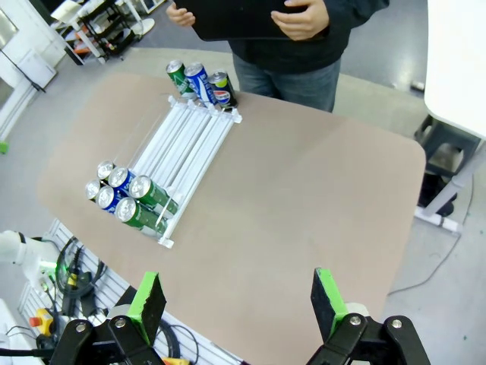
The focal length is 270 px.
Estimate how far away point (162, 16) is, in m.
2.818
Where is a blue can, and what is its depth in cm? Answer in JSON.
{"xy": [108, 197], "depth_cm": 54.0}
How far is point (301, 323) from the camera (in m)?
0.479
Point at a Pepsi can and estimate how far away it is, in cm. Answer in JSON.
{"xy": [223, 91], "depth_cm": 66.1}
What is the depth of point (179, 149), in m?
0.715
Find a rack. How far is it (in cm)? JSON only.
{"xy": [176, 152], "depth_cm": 71.5}
